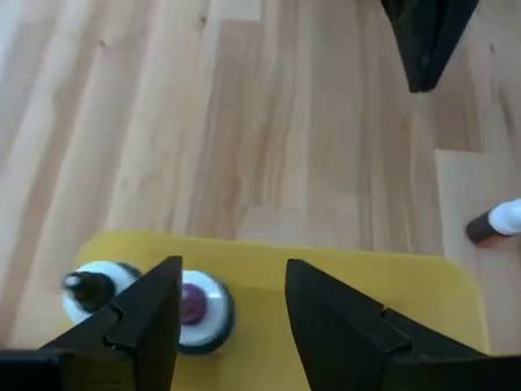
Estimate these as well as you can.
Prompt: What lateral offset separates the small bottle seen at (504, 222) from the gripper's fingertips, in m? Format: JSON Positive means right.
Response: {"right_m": 0.156}

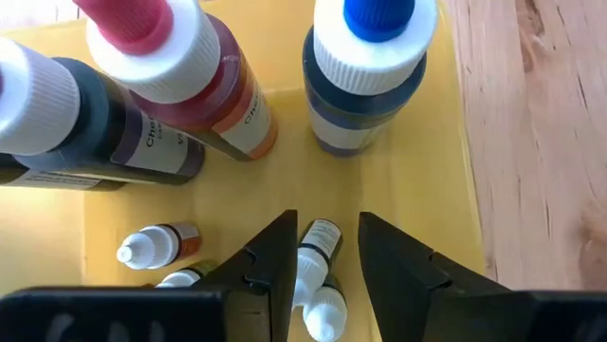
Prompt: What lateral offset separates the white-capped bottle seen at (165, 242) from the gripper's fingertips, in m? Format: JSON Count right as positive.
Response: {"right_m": -0.068}

